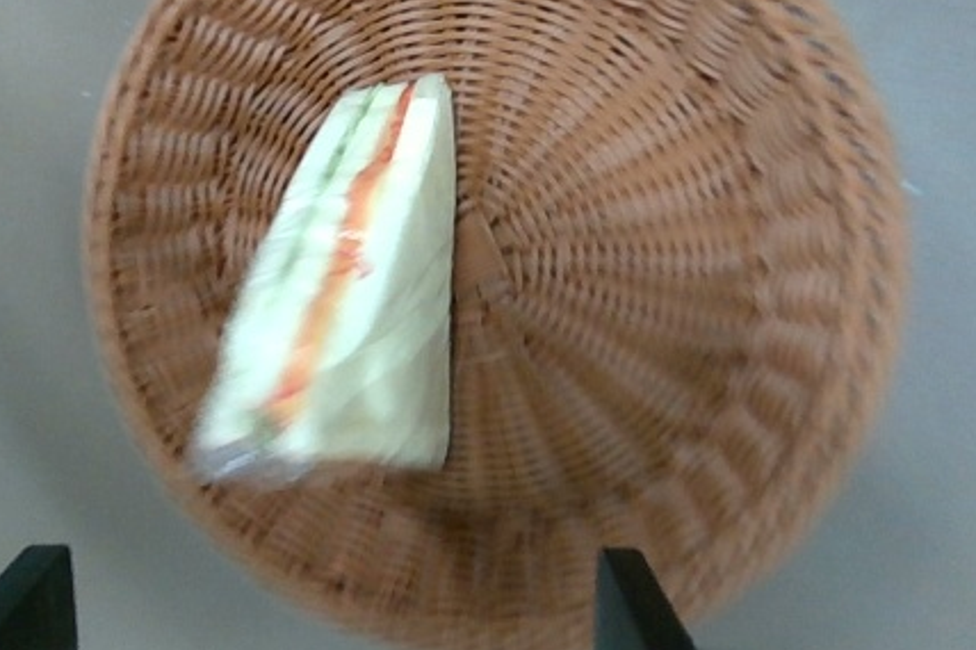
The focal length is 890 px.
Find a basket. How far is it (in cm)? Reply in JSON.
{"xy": [676, 217], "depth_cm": 32.4}
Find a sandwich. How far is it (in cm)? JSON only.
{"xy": [356, 274], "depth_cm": 26.8}
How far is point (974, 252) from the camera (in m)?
0.309
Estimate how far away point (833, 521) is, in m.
0.334
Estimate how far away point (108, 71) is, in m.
0.403
